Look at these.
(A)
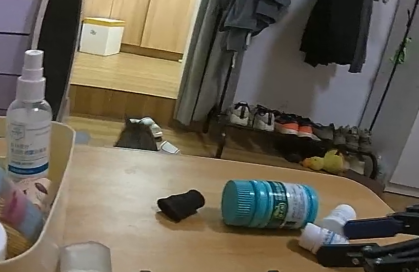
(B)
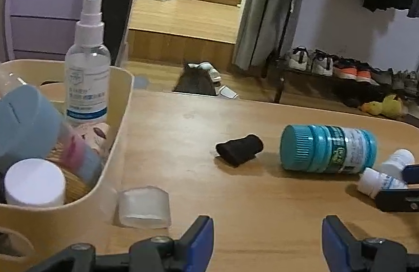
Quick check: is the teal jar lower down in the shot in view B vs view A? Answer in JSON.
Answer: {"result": "no"}
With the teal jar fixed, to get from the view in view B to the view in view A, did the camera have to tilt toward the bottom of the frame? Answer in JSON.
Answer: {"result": "no"}
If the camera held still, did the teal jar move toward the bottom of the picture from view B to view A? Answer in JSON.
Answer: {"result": "yes"}
